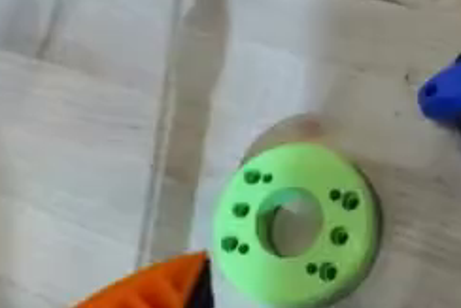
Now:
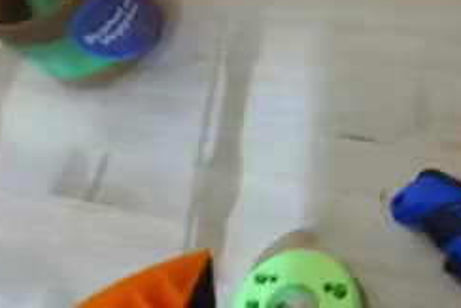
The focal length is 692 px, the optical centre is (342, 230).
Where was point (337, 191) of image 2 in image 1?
[350, 67]
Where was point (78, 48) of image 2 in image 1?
out of view
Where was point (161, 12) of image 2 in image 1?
out of view
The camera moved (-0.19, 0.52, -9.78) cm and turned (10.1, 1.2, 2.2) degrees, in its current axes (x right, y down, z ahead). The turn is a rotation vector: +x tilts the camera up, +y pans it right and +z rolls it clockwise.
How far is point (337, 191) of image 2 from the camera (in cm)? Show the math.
In image 1: (350, 67)
Lens distortion: small
Without the rotation = (350, 67) rotated by (-10.1, -1.2, -2.2) degrees = (332, 192)
Disparity in x = 332 - 337 = -5 px, too small to triangulate
Estimated depth ~ 50.1 cm
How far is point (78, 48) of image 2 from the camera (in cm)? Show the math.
In image 1: out of view, so can't triangulate
Estimated depth ~ 54.2 cm
